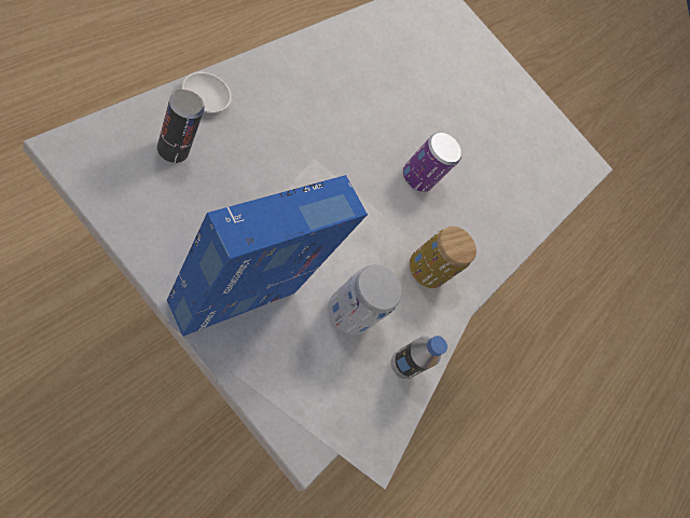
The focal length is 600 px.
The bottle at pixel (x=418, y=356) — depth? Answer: around 960 mm
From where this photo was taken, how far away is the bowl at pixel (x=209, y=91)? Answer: around 1109 mm
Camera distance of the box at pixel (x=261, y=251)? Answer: around 705 mm
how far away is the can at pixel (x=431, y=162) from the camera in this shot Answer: around 1145 mm
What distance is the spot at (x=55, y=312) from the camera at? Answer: around 1692 mm
